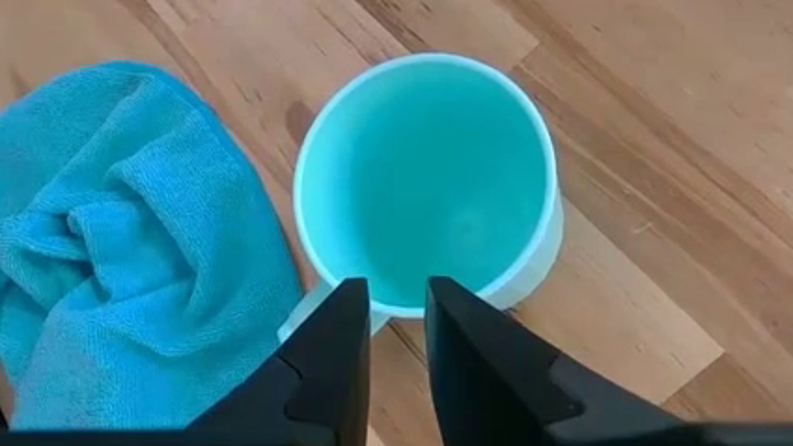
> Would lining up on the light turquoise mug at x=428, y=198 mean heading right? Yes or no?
Yes
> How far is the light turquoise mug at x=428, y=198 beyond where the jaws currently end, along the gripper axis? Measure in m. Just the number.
0.165
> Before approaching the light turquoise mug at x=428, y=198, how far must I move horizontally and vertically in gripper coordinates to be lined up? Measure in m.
0.028 right, 0.041 down
